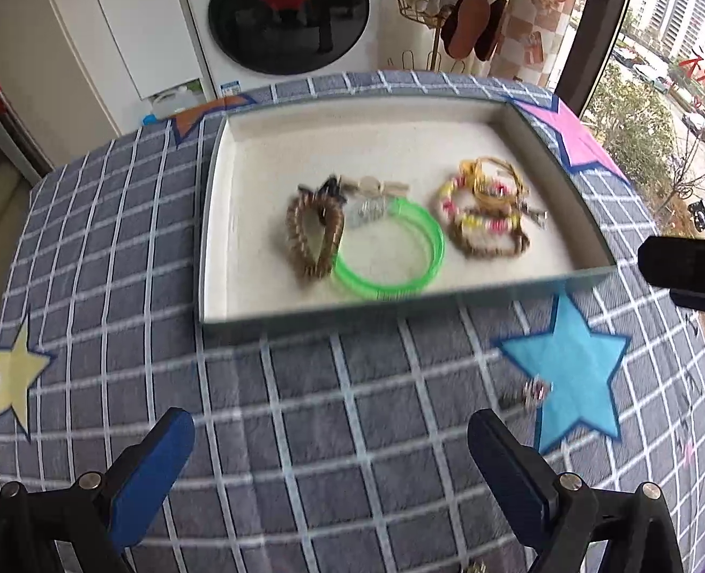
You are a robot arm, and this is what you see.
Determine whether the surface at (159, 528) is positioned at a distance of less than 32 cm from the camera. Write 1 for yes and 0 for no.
1
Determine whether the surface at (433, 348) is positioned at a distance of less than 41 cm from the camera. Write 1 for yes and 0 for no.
1
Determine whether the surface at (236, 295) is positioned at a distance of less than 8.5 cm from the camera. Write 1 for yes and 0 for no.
0
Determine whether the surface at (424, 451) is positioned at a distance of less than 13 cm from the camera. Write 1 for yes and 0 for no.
0
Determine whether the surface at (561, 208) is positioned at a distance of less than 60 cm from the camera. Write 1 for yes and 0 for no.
1
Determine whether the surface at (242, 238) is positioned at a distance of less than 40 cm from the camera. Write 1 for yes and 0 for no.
1
